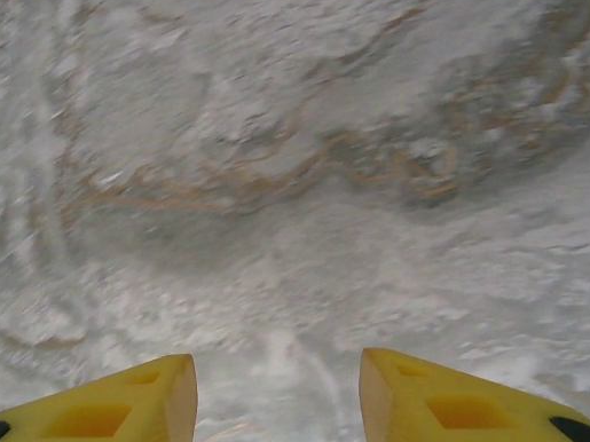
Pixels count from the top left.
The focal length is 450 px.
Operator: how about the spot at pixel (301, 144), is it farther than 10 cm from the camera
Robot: Yes
